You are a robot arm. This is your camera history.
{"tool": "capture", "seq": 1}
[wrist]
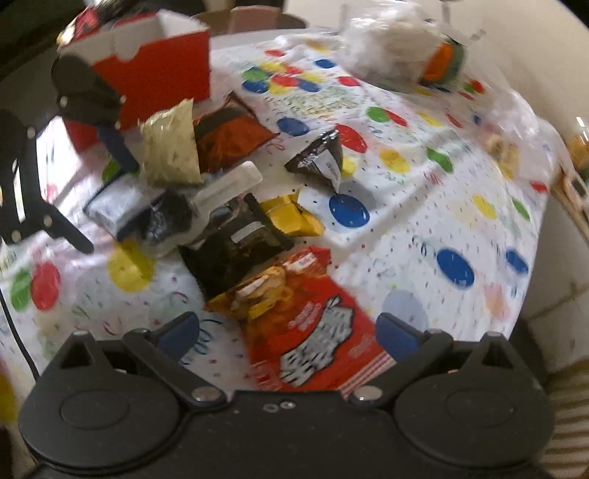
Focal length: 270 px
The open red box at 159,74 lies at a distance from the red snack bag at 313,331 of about 332 mm.
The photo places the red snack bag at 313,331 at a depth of 168 mm.
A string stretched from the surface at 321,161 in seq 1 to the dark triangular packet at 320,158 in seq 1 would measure 3 mm.
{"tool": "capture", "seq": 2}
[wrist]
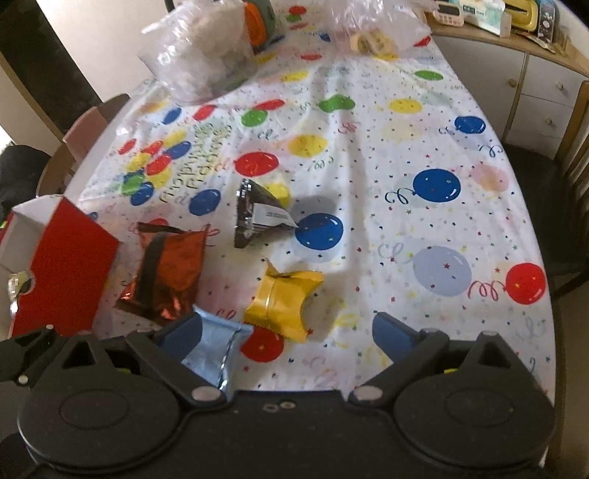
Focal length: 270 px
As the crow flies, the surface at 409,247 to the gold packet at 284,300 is 115 mm.
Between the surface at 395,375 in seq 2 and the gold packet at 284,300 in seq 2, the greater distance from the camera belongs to the gold packet at 284,300 in seq 2.
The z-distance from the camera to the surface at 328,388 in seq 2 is 183 mm.
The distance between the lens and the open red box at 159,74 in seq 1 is 259 mm.
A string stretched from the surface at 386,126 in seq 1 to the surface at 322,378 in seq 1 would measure 352 mm.
